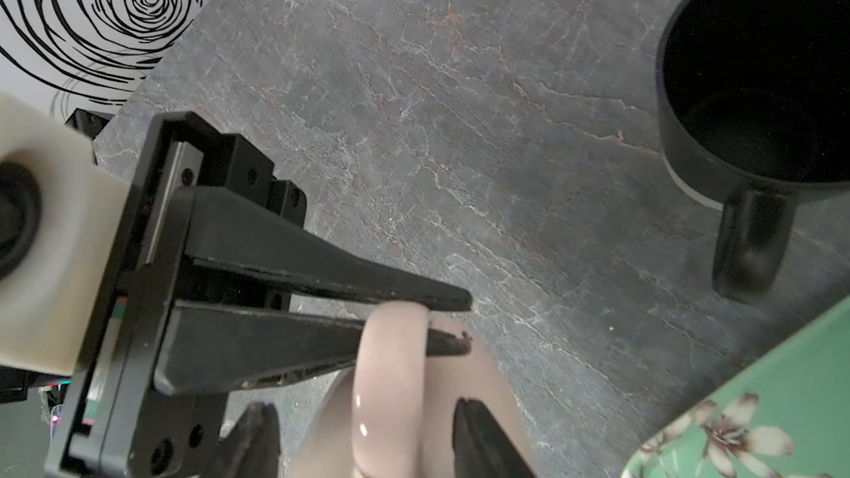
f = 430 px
On screen, relative to the green flowered tray @ <830, 461>, is the mug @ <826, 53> up or down? Format: JSON
Answer:
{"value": "up"}
The handle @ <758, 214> is the goal: which vertical direction on screen gets the mug there? Format: JSON
Answer:
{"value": "down"}
Without touching the camera, which way should the green flowered tray @ <830, 461> be moved sideways so that it's centred horizontally in the frame? Format: JSON
Answer:
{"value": "left"}
Which way — left or right — should the gripper slide to line up with the mug? Format: JSON
Answer:
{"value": "right"}
How should the gripper move sideways to get away from the handle: to the left or to the right? Format: JSON
Answer:
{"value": "left"}
